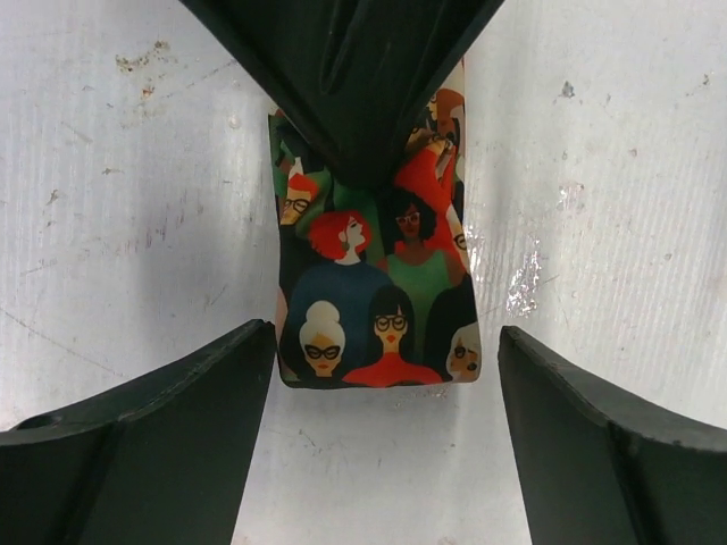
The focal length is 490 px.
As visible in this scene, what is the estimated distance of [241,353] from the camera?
122 millimetres

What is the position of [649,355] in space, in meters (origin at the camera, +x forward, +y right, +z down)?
(0.174, 0.106, 0.031)

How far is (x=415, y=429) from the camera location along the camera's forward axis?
0.562 ft

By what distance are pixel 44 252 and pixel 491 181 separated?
13.7 centimetres

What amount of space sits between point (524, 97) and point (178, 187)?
0.110m

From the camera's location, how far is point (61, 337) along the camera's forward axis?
15.6cm

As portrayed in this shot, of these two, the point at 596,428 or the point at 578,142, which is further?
the point at 578,142

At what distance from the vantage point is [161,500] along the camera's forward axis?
84 millimetres

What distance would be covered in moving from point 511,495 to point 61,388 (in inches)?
6.23

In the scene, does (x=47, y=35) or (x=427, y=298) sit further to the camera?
(x=47, y=35)

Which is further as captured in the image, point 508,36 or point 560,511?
point 508,36

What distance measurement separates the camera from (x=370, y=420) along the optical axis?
0.555ft

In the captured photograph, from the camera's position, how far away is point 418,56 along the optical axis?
9.7 cm

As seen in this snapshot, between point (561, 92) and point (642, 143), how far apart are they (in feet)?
0.112

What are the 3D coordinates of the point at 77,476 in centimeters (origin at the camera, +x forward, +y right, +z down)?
(6.3, -3.6, 2.6)

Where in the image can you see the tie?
(376, 283)

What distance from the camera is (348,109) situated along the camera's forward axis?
0.104 metres

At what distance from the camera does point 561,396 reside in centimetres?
8.7
